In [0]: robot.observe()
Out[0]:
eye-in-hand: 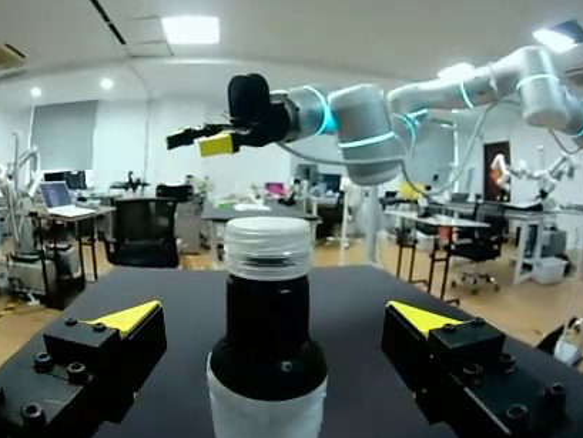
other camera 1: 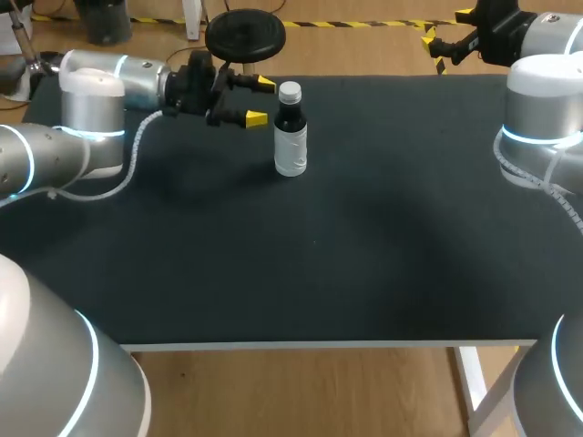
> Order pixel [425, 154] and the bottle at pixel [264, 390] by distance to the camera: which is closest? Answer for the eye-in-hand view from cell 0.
The bottle at pixel [264, 390]
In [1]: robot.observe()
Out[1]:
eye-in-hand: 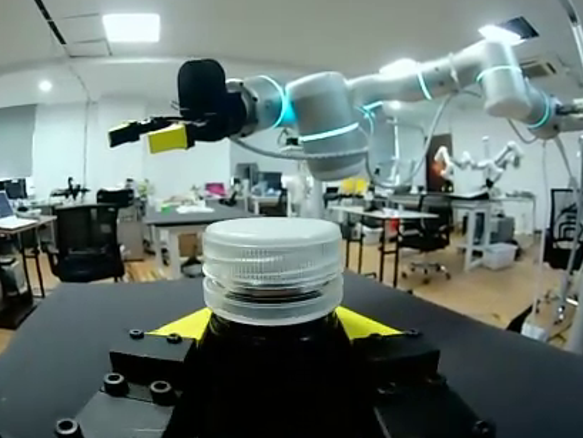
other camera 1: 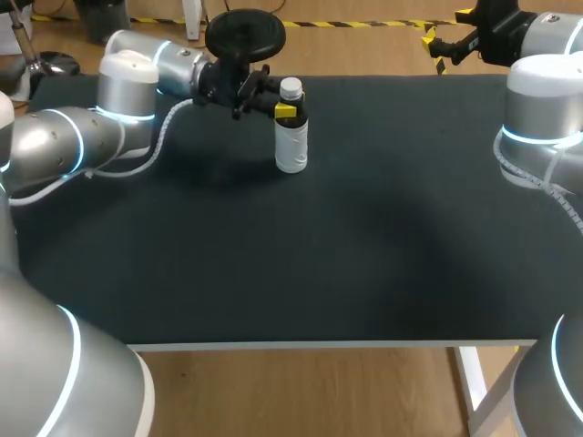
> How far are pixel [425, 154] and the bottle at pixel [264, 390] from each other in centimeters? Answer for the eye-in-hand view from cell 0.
About 517 cm
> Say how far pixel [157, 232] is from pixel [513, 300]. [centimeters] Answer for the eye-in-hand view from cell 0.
About 318 cm
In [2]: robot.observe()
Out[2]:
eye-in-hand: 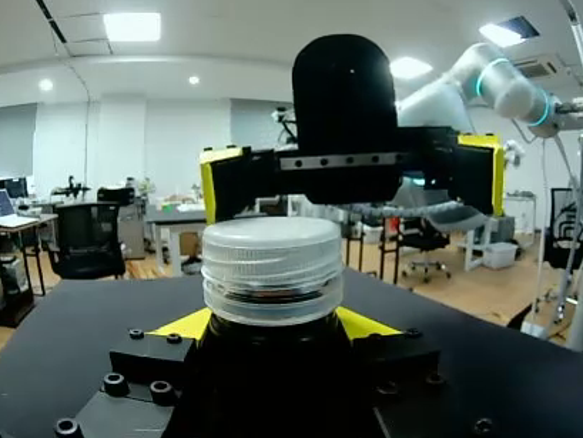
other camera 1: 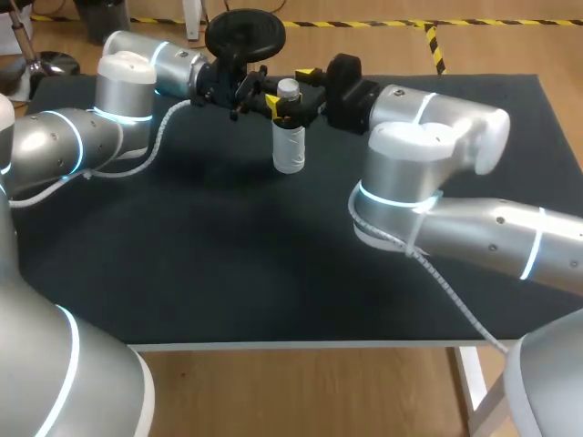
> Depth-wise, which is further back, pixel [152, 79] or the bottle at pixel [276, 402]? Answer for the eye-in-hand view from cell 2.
Pixel [152, 79]
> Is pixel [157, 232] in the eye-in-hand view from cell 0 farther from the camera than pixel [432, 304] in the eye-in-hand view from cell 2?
Yes
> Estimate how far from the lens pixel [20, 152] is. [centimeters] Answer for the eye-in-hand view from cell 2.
About 260 cm
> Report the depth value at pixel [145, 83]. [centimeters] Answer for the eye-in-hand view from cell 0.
About 298 cm
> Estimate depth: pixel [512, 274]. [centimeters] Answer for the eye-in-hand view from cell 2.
About 275 cm
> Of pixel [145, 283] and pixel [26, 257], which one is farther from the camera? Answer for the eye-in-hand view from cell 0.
Pixel [26, 257]
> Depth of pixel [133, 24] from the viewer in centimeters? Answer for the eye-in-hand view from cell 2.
About 178 cm
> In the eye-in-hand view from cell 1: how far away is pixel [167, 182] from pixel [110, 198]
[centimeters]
About 188 cm
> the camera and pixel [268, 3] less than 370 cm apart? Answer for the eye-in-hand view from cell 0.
Yes
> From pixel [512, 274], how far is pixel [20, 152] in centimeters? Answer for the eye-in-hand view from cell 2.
About 612 cm
